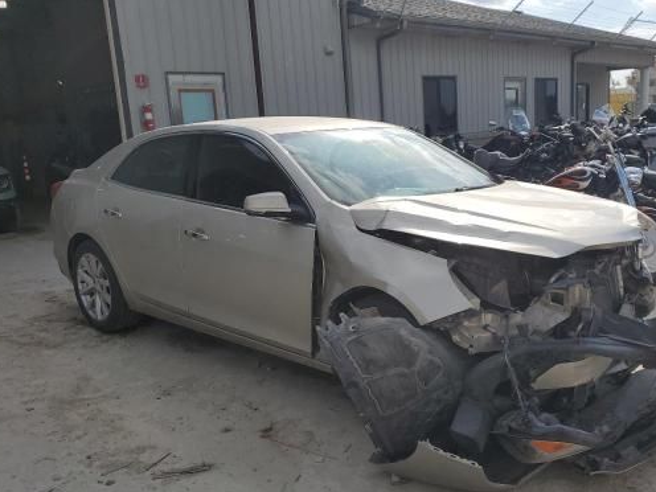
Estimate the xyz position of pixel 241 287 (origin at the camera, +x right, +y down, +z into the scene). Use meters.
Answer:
(-0.50, 0.24, 3.89)

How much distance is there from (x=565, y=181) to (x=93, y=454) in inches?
190

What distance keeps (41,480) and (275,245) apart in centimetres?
162

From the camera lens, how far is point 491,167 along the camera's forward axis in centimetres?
842

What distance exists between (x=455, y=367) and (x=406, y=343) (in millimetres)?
254

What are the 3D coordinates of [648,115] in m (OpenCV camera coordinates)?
(5.39, -2.19, 11.11)

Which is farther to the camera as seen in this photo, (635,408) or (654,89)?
(654,89)

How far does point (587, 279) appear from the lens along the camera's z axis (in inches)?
117

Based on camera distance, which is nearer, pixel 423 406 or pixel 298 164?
pixel 423 406

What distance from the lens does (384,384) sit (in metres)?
2.80

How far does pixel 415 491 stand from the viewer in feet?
9.76

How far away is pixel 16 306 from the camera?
6510 mm

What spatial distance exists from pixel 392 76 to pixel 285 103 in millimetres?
2852

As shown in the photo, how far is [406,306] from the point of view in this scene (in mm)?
2993

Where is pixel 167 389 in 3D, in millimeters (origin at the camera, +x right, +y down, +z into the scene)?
(-1011, 906, 4256)

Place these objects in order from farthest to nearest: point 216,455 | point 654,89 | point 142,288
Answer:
point 654,89, point 142,288, point 216,455

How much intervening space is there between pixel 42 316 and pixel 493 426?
4601 mm

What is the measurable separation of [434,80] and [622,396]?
1240 centimetres

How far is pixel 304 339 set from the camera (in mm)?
3578

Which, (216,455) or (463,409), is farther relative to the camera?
(216,455)

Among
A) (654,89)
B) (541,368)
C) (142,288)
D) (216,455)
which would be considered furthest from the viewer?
(654,89)

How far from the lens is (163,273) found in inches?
176

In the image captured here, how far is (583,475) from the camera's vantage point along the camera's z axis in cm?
298
